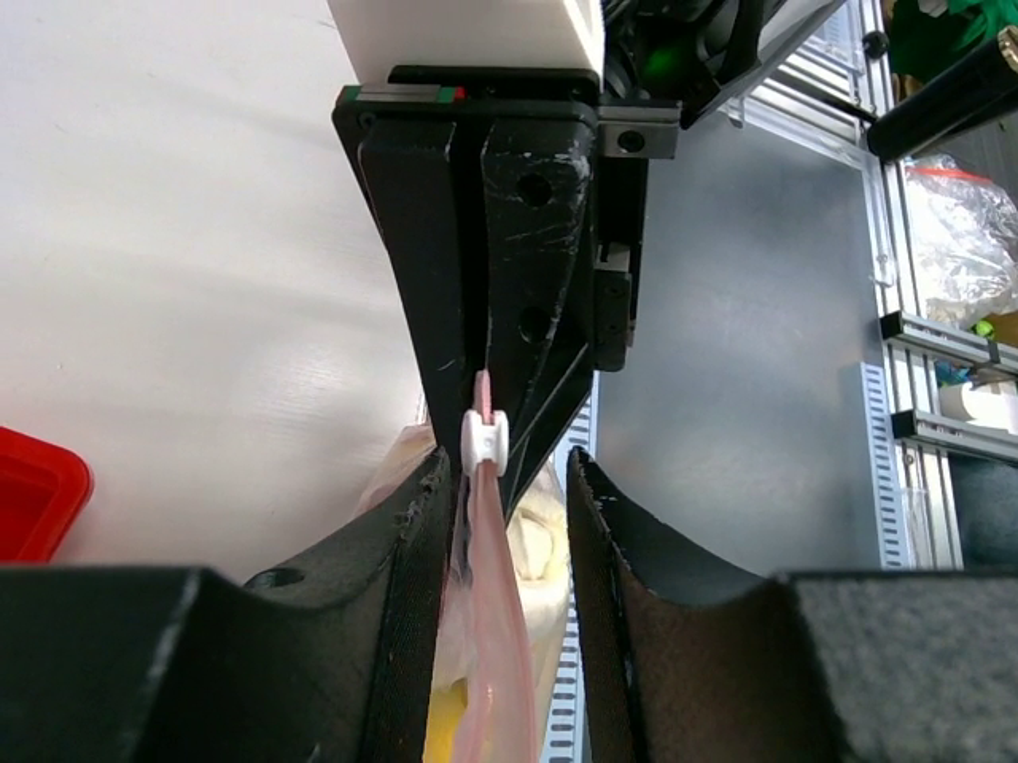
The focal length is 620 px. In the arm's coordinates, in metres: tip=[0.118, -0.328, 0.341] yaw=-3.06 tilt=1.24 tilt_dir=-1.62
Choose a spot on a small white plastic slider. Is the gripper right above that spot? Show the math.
Small white plastic slider: pixel (482, 441)
Where the gripper would land: (493, 467)
Error right in the image ≈ -0.003 m
Error up in the image ≈ 0.006 m
Image right, in the arm's axes = (cos(yaw), sin(yaw)) = (cos(-3.06), sin(-3.06)) = (-0.997, -0.082)
Image up, in the arm's axes = (-sin(yaw), cos(yaw)) = (0.082, -0.997)
Move = error right * image right + error up * image up = -0.003 * (-0.997, -0.082) + 0.006 * (0.082, -0.997) = (0.003, -0.006) m
New position = tip + move = (0.118, -0.328) + (0.003, -0.006) = (0.121, -0.334) m
Distance to move = sqrt(0.003^2 + (-0.006)^2) = 0.007 m
Lined up (within 0.02 m)? 0.007 < 0.02, so yes
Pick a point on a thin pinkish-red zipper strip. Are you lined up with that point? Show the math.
Thin pinkish-red zipper strip: pixel (493, 636)
Where the gripper would land: (493, 467)
Error right in the image ≈ 0.003 m
Error up in the image ≈ -0.040 m
Image right, in the arm's axes = (cos(yaw), sin(yaw)) = (cos(-3.06), sin(-3.06)) = (-0.997, -0.082)
Image up, in the arm's axes = (-sin(yaw), cos(yaw)) = (0.082, -0.997)
Move = error right * image right + error up * image up = 0.003 * (-0.997, -0.082) + (-0.040) * (0.082, -0.997) = (-0.006, 0.040) m
New position = tip + move = (0.118, -0.328) + (-0.006, 0.040) = (0.112, -0.288) m
Distance to move = sqrt((-0.006)^2 + 0.040^2) = 0.040 m
Lined up (within 0.02 m)? 0.040 >= 0.02, so no
